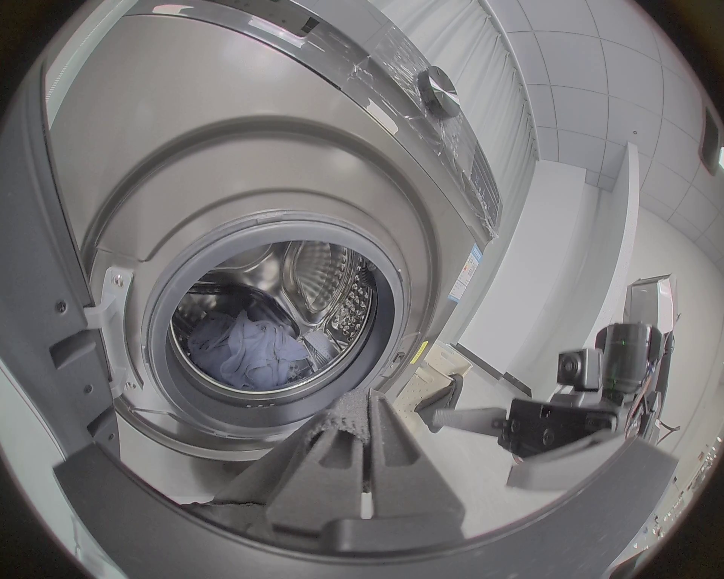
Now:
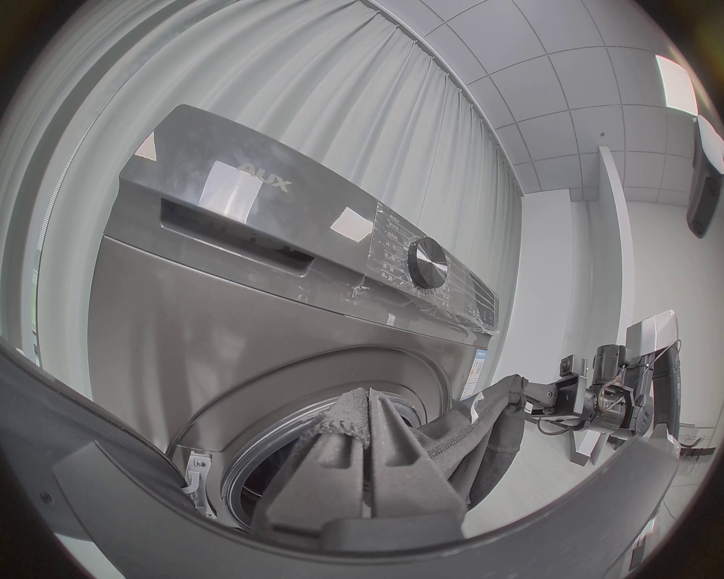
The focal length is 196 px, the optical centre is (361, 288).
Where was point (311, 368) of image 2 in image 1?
[284, 148]
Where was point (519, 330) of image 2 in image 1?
[501, 286]
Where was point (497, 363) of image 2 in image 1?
[474, 312]
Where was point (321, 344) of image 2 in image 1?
[303, 111]
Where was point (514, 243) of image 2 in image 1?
[518, 200]
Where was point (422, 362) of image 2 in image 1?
[418, 214]
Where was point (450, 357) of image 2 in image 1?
[448, 228]
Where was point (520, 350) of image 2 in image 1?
[499, 305]
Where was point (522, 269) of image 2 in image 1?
[519, 229]
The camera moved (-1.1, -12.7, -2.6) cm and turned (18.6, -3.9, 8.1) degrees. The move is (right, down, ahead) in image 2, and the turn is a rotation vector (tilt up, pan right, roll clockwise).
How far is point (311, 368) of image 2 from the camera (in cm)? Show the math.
Match in image 1: (284, 148)
Lens distortion: too large to triangulate
Estimated depth ≈ 17.5 cm
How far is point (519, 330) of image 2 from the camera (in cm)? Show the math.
Match in image 1: (501, 286)
Lens distortion: too large to triangulate
Estimated depth ≈ 185.9 cm
